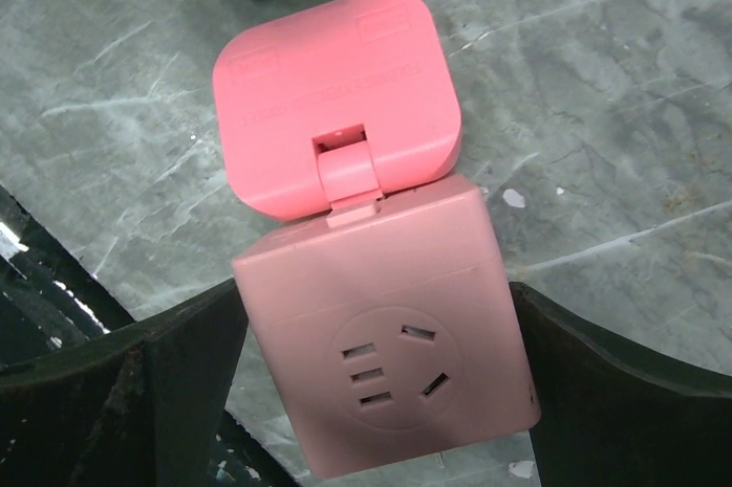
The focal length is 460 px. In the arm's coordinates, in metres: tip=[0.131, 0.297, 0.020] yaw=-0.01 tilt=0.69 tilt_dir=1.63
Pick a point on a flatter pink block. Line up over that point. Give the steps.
Flatter pink block: pixel (375, 293)
Where the gripper would land: (374, 290)
Gap right in the picture ~ 0.005 m
Gap up in the picture ~ 0.014 m
Picture right, in the arm's axes = (cos(yaw), sin(yaw)) = (cos(-0.01), sin(-0.01)) = (1.000, -0.010)
Picture up, in the arm's axes = (-sin(yaw), cos(yaw)) = (0.010, 1.000)
Move = gap right * picture right + gap up * picture up = 0.005 * (1.000, -0.010) + 0.014 * (0.010, 1.000) = (0.005, 0.014) m
Goal = tip + move = (0.131, 0.297) + (0.005, 0.014) = (0.136, 0.311) m
Length of the move = sqrt(0.005**2 + 0.014**2) = 0.015 m
Lined up to begin with (within 0.02 m)? 0.015 < 0.02, so yes
